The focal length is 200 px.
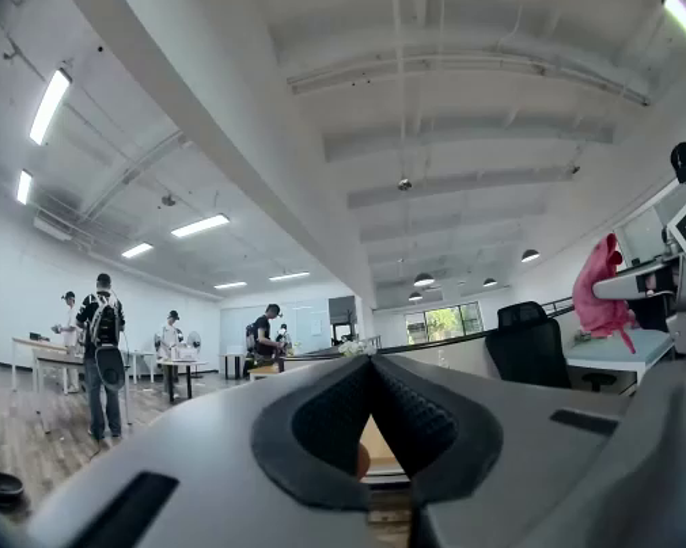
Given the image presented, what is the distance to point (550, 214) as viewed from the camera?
367.9 centimetres

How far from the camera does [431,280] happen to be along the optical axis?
4.477m

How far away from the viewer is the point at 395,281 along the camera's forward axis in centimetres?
637.9

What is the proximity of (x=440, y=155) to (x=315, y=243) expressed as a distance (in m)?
2.532

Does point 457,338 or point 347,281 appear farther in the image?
point 347,281

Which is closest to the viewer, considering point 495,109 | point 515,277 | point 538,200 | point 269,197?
point 269,197

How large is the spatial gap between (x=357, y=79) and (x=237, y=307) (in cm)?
672.3

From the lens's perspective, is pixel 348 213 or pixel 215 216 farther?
pixel 348 213

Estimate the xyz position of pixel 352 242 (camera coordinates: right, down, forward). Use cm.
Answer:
(18.7, -64.8, 412.1)

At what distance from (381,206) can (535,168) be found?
3500 millimetres

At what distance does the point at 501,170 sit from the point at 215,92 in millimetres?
4710

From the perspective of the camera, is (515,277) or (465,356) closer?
(465,356)

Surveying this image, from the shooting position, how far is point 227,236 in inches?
173.69

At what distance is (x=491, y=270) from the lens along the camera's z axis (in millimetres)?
5636

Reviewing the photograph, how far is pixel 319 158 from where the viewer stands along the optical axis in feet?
8.228

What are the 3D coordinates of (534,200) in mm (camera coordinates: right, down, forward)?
(4792, -1813, 3663)

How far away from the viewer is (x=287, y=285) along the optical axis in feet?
21.096

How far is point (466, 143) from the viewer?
248.4 centimetres

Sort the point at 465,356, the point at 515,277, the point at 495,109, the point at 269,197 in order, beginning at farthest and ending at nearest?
the point at 515,277 → the point at 495,109 → the point at 269,197 → the point at 465,356

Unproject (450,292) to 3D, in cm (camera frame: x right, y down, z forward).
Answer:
(330.0, 61.4, 582.4)

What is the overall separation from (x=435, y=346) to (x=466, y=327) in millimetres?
5220

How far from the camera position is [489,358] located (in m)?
1.108

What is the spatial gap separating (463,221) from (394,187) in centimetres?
213.2
